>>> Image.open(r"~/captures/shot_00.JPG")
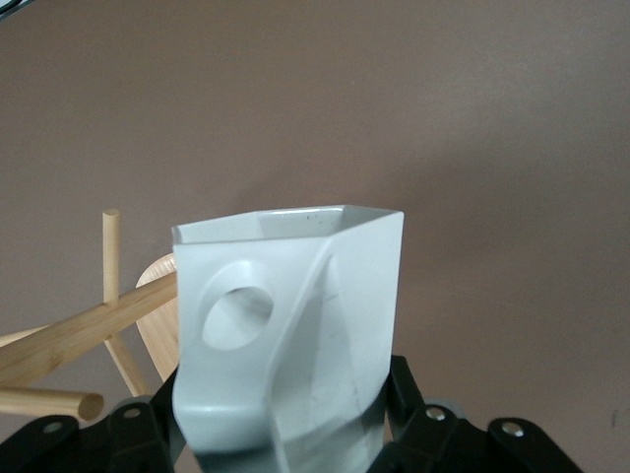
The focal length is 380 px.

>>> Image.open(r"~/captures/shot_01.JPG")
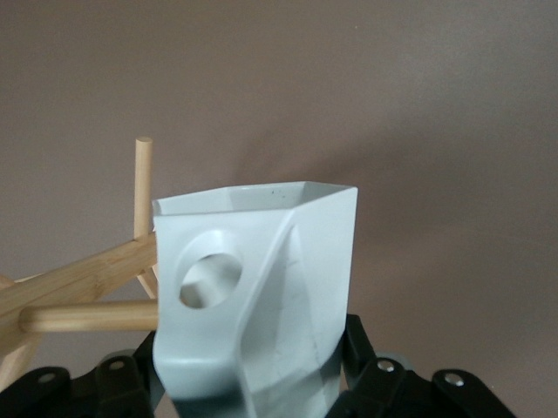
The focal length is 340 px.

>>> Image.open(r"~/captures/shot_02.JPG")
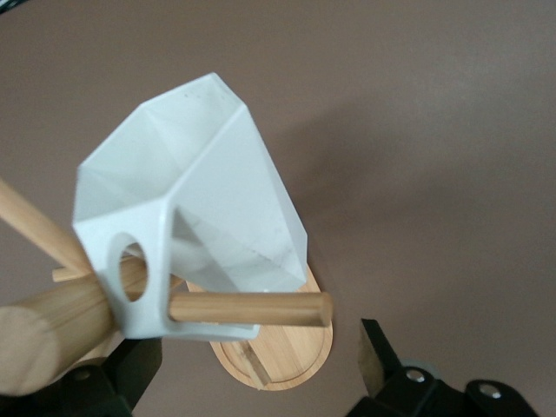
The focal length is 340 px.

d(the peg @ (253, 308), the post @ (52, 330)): 0.06m
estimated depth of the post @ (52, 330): 0.10m
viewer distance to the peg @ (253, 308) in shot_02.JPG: 0.10m
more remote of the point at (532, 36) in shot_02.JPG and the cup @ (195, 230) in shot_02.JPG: the point at (532, 36) in shot_02.JPG
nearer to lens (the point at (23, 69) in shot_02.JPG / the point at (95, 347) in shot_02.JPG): the point at (95, 347) in shot_02.JPG
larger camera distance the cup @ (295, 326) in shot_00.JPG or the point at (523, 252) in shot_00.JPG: the point at (523, 252) in shot_00.JPG
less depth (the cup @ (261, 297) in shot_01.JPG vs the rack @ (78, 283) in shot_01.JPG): the cup
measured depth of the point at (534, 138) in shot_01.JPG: 0.36m
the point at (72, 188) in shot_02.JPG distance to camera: 0.39m
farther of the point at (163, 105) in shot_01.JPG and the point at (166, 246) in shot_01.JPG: the point at (163, 105) in shot_01.JPG
